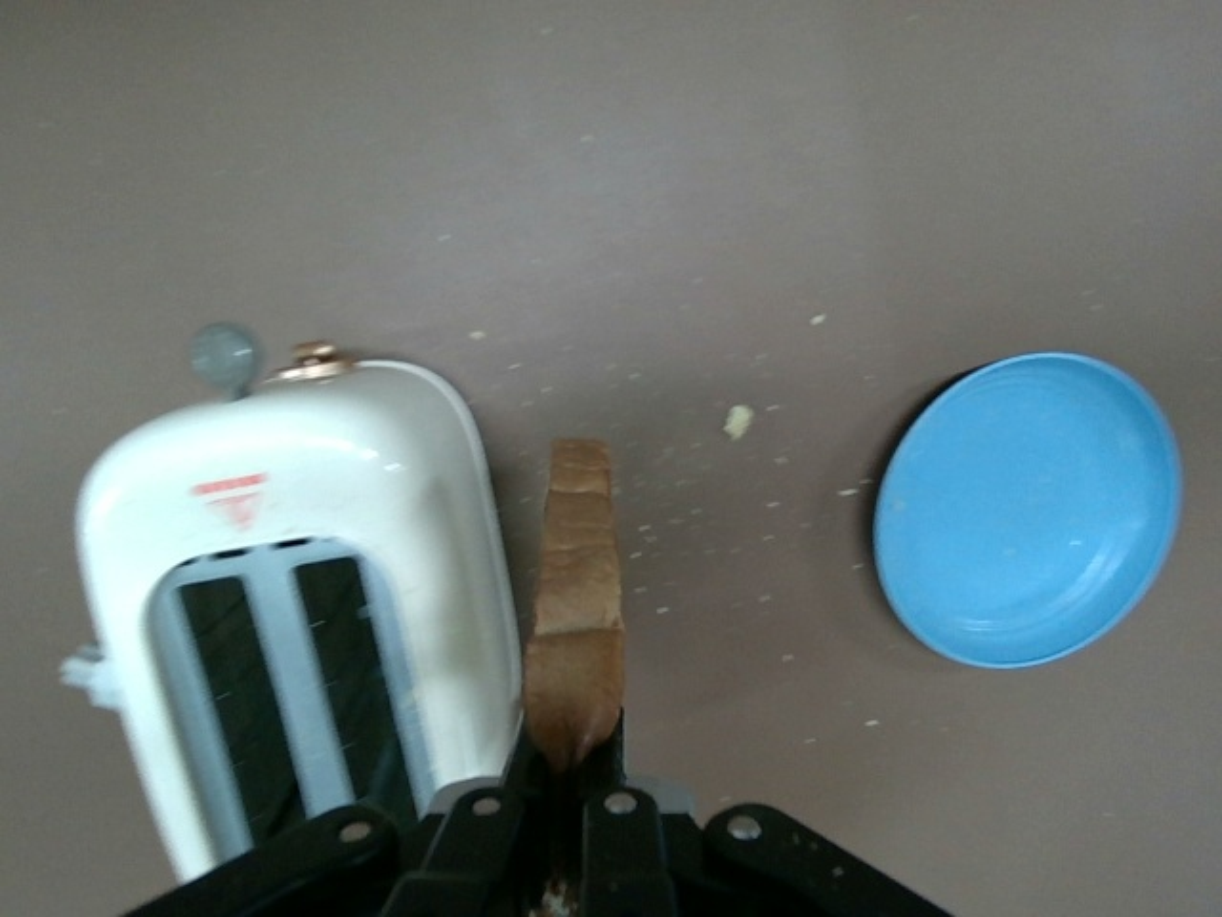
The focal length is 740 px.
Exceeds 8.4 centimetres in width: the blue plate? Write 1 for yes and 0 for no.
1
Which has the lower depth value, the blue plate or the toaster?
The toaster.
